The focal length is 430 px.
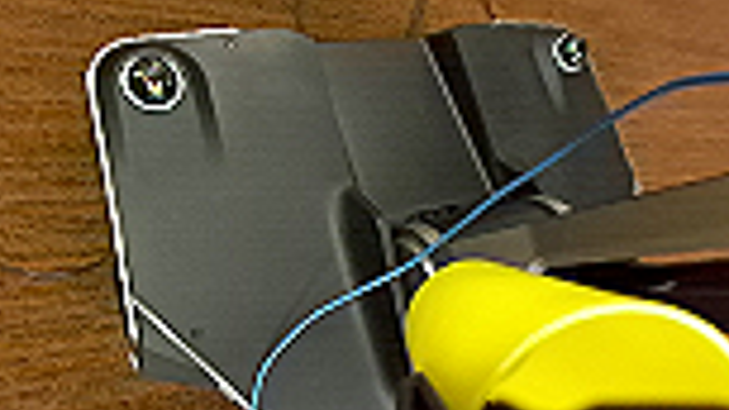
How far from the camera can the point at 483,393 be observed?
0.113 metres

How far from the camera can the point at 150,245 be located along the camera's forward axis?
37.1 cm

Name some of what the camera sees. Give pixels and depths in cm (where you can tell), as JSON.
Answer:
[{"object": "yellow bowl", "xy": [564, 345], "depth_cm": 15.4}, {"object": "blue cable", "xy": [516, 183]}]

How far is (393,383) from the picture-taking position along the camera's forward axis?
39.5 centimetres

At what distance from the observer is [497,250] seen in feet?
1.024

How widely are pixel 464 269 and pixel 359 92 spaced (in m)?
0.391

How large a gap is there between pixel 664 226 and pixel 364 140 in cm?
34.1

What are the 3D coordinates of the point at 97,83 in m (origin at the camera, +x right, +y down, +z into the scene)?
(-0.240, -0.109, 0.385)

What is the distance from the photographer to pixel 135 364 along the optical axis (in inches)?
14.96

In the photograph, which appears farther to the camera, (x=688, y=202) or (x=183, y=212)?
(x=183, y=212)

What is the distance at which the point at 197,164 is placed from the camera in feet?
1.320

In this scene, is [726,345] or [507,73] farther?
[507,73]

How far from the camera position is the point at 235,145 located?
1.375ft

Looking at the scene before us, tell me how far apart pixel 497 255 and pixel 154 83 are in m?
0.331

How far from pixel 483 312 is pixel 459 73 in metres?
0.476

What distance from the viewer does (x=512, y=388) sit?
15.9 centimetres

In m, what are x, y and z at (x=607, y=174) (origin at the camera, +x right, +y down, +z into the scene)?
(0.334, -0.043, 0.600)

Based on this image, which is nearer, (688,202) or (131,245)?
(688,202)
